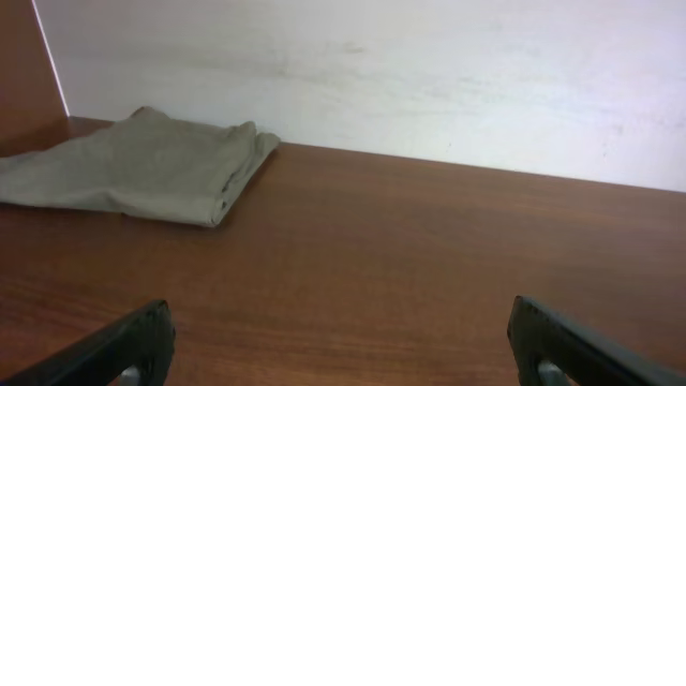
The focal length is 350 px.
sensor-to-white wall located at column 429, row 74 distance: 562 mm
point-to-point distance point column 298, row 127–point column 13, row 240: 412 mm
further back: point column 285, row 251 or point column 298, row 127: point column 298, row 127
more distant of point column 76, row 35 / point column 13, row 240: point column 76, row 35
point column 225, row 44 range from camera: 571 mm
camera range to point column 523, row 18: 511 mm
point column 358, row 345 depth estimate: 284 mm
